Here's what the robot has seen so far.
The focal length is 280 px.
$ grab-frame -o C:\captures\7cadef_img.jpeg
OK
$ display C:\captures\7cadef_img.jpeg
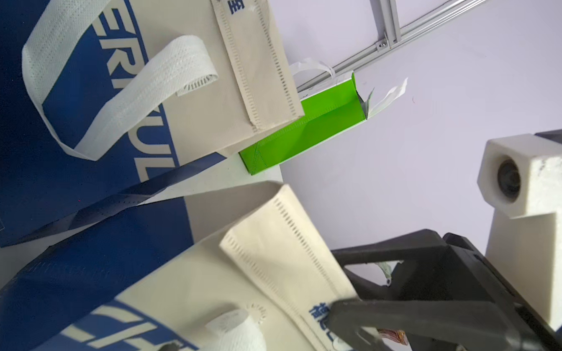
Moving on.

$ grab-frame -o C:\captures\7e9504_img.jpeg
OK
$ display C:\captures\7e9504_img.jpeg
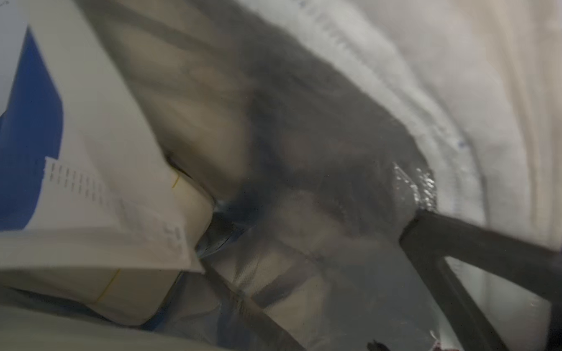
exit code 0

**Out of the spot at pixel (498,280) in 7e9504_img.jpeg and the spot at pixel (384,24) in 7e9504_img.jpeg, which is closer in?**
the spot at pixel (384,24) in 7e9504_img.jpeg

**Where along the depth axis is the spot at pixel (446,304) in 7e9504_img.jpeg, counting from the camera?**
0.105 metres

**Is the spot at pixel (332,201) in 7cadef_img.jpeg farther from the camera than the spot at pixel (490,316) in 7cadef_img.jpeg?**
yes

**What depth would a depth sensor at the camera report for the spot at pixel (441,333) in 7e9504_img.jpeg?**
0.124 metres

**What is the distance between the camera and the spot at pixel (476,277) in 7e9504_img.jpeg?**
0.102 metres

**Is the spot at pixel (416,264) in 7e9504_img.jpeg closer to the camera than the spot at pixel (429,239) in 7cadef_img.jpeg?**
yes

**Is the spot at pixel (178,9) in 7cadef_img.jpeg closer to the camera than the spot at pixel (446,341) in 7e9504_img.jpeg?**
no

